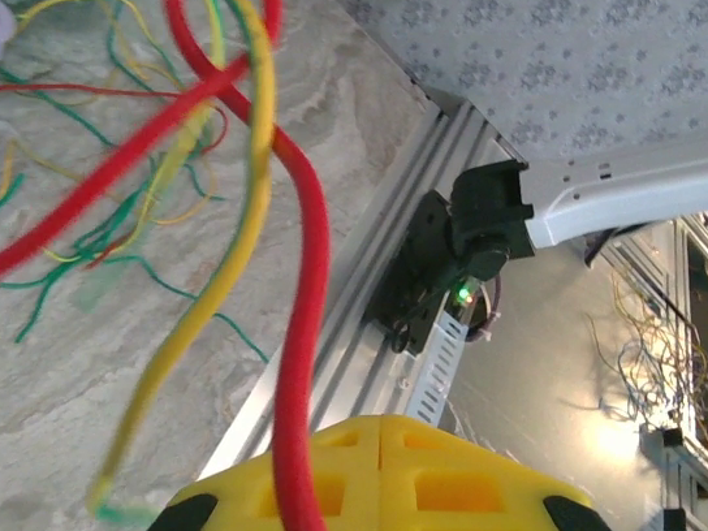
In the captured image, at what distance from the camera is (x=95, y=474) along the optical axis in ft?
1.03

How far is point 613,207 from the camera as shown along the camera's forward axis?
0.40 metres

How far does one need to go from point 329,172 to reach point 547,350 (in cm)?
34.7

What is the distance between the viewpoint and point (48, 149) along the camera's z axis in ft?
1.21

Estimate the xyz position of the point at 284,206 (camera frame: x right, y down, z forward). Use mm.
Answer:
(-63, -54, 470)

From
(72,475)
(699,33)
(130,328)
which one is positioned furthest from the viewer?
(699,33)

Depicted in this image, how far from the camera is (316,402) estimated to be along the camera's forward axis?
1.373ft

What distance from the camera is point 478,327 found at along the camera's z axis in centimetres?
56.4

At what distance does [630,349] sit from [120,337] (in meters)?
0.69

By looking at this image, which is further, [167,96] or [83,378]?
[167,96]

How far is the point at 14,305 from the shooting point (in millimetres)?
322

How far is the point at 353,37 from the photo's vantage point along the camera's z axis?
24.68 inches

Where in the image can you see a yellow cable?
(154, 378)

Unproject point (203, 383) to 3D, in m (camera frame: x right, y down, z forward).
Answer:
(-0.108, 0.084, 0.372)

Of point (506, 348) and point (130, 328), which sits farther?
point (506, 348)

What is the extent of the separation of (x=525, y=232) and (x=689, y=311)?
69.0 centimetres

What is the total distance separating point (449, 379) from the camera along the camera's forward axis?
51.2 centimetres

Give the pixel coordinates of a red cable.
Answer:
(298, 329)

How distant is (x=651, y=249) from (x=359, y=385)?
0.73 m
